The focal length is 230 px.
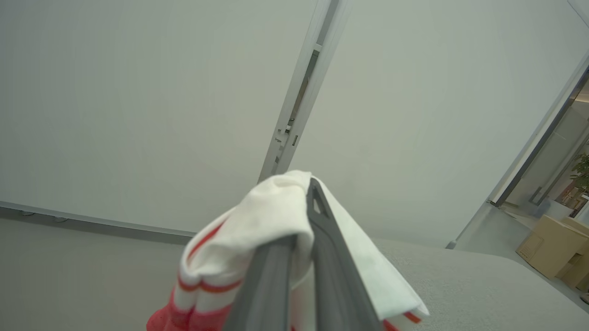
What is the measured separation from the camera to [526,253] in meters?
1.726

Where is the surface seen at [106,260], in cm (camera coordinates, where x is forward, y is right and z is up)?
(62.3, -53.5, -27.5)

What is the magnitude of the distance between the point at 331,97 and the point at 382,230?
1.984 ft

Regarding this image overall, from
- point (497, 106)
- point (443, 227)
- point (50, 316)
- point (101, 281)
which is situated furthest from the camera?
point (443, 227)

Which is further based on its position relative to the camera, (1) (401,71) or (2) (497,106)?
(2) (497,106)

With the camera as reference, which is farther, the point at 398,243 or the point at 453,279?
the point at 398,243

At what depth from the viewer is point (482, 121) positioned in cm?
80.2

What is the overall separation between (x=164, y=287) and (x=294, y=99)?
64.5 cm

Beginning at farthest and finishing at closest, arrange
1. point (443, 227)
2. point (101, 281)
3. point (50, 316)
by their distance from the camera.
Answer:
1. point (443, 227)
2. point (101, 281)
3. point (50, 316)

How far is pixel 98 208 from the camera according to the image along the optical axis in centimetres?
65.5

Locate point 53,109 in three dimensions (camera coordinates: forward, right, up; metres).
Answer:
(0.526, -0.592, 0.137)

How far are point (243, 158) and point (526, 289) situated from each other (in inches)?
34.88

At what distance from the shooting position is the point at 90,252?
0.625 meters

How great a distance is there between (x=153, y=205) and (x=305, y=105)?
55.7 cm

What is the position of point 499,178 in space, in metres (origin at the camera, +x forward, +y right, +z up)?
(0.940, 0.885, -0.058)

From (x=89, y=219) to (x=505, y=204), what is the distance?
446.3 cm

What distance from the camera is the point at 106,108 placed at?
553mm

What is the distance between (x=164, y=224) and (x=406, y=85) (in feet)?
2.902

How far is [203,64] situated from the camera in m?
0.561

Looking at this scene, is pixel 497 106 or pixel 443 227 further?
pixel 443 227

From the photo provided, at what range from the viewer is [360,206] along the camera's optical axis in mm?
859

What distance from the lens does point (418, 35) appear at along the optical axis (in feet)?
2.077

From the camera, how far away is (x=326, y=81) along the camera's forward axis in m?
0.643
